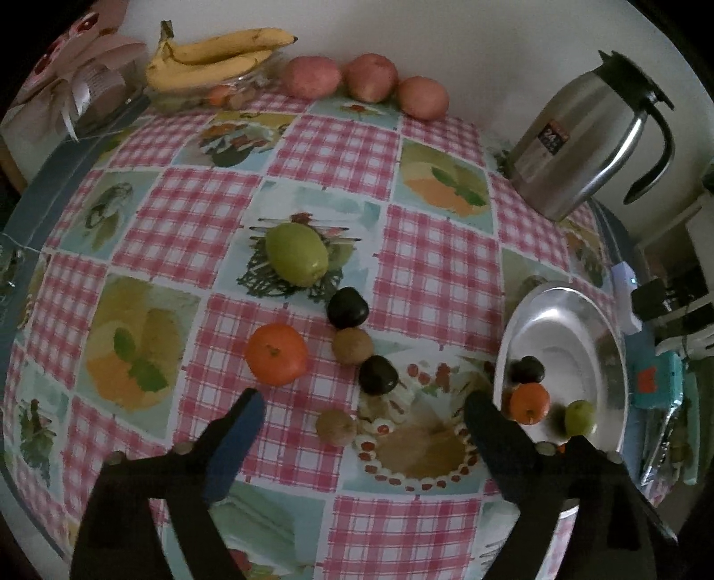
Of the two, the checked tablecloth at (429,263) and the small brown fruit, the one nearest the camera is the small brown fruit.
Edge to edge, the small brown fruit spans 1 in.
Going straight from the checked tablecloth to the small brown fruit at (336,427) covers 6 in.
